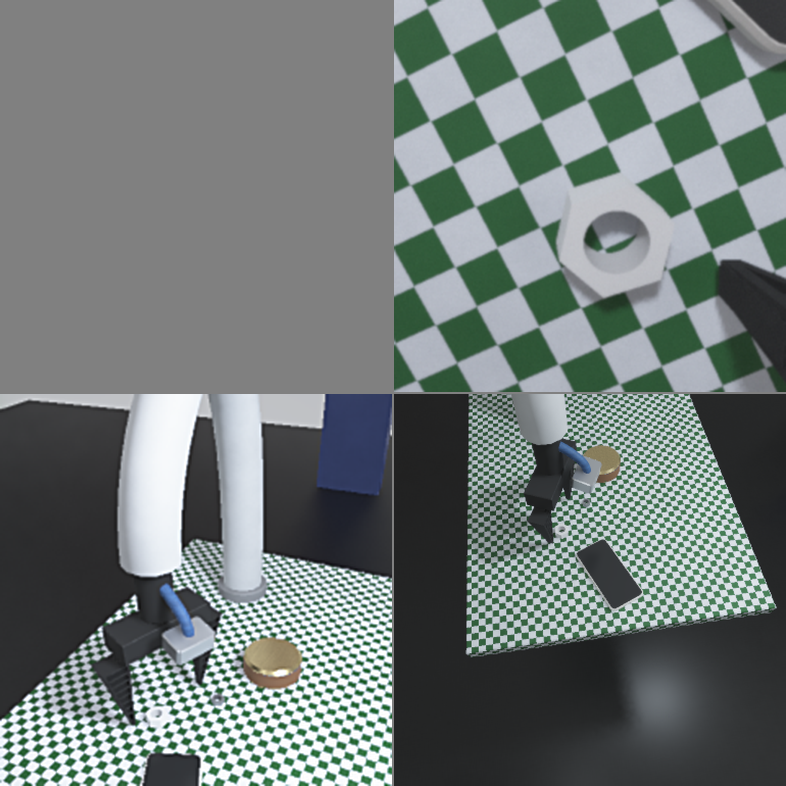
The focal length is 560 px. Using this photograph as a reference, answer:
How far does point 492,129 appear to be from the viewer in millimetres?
144

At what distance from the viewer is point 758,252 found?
0.161 meters

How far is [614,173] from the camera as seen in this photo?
5.93 inches

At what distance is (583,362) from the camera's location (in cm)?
16.5

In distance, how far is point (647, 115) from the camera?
5.80 inches

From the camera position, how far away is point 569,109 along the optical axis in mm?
145

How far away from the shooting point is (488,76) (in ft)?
0.458

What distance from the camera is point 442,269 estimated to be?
153 mm
